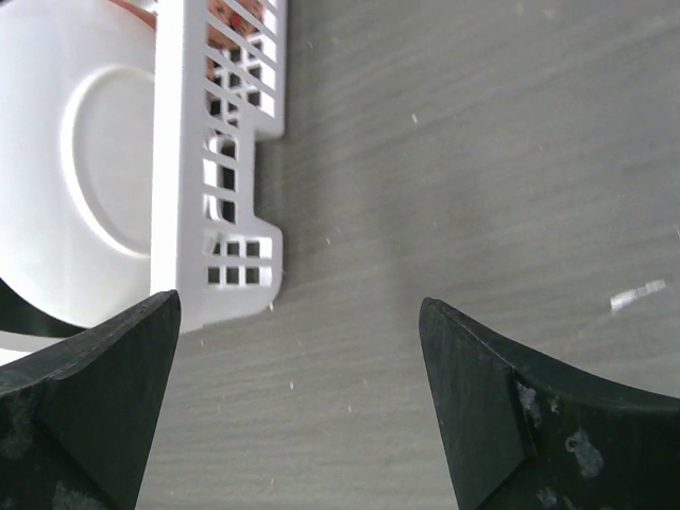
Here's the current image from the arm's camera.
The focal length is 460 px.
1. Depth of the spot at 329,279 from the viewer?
Estimated at 13.2 in.
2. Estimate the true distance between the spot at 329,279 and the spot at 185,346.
Best guess: 6.2 in.
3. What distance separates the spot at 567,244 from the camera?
The spot at 567,244 sits about 10.6 in away.
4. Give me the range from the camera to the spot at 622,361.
Somewhere near 10.0 in.
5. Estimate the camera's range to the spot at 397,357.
The depth is 12.2 in.
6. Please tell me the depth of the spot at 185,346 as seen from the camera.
Close to 15.7 in.
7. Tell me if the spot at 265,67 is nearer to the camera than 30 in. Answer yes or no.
yes
